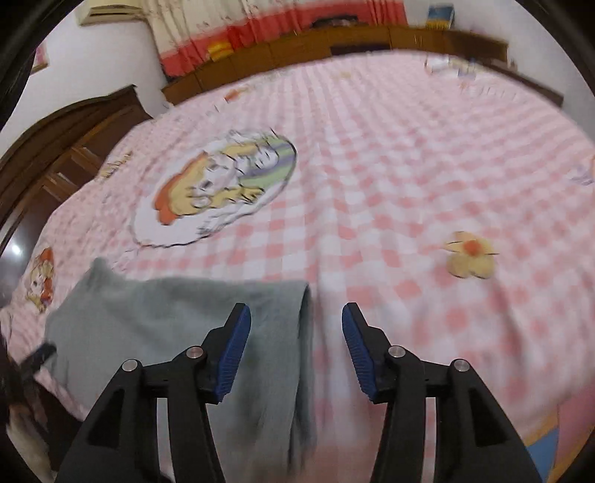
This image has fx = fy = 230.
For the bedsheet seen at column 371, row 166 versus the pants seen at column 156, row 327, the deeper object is the bedsheet.
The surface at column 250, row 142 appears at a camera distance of 37.1 cm.
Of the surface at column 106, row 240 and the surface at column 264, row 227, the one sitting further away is the surface at column 106, row 240.
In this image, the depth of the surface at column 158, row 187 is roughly 39.3 cm.
